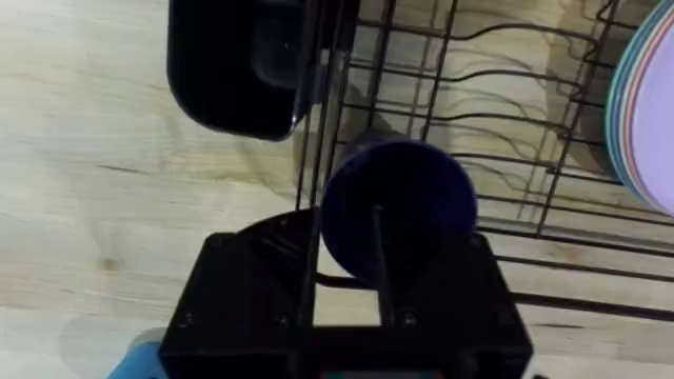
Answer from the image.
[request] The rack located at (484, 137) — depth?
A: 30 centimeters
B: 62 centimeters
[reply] A
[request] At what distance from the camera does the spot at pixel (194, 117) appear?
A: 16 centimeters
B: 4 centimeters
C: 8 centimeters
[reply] A
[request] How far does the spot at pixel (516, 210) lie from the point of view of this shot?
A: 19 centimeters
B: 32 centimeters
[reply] B
